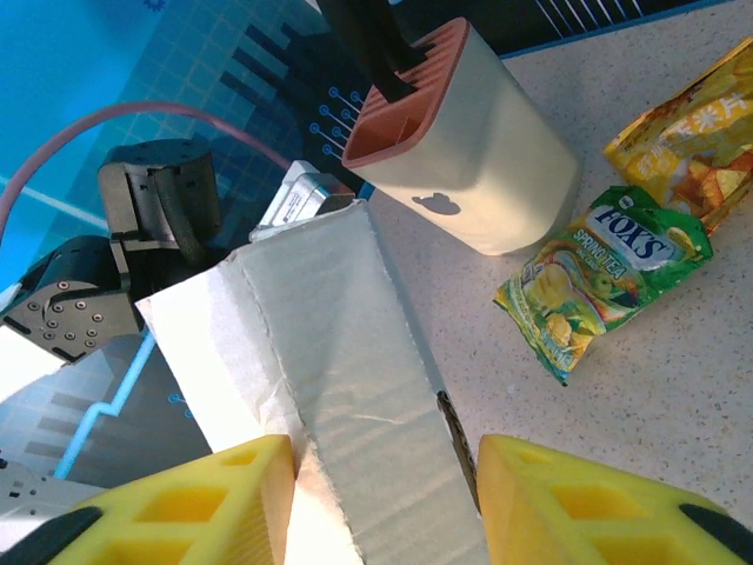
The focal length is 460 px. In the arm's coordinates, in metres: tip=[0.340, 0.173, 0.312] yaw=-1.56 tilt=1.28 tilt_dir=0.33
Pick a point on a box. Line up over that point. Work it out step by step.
Box: at (353, 378)
Going straight down, the gripper lands at: (385, 458)
Error right in the image ~ 0.004 m
Error up in the image ~ 0.012 m
Image right, in the arm's axes = (cos(yaw), sin(yaw)) = (cos(-1.56), sin(-1.56)) = (0.011, -1.000)
Image up, in the arm's axes = (-sin(yaw), cos(yaw)) = (1.000, 0.011)
Move = error right * image right + error up * image up = 0.004 * (0.011, -1.000) + 0.012 * (1.000, 0.011) = (0.012, -0.004) m
Target = tip + move = (0.340, 0.173) + (0.012, -0.004) = (0.352, 0.169) m
Distance to move = sqrt(0.012**2 + (-0.004)**2) = 0.013 m
Already lined up (within 0.02 m)? 0.013 < 0.02, so yes
